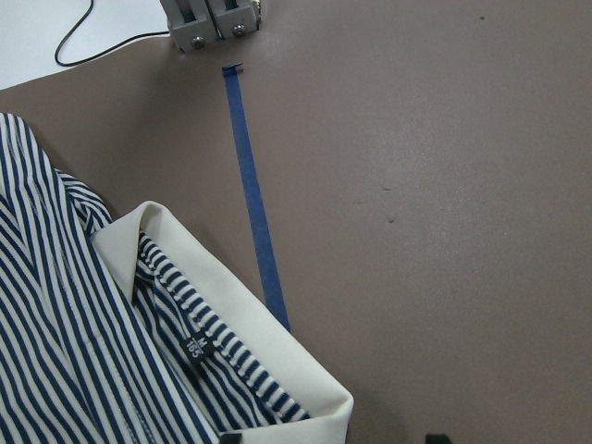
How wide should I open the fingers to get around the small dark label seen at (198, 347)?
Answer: 1.4 centimeters
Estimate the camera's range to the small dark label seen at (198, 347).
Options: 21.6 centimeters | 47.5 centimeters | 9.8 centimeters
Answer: 21.6 centimeters
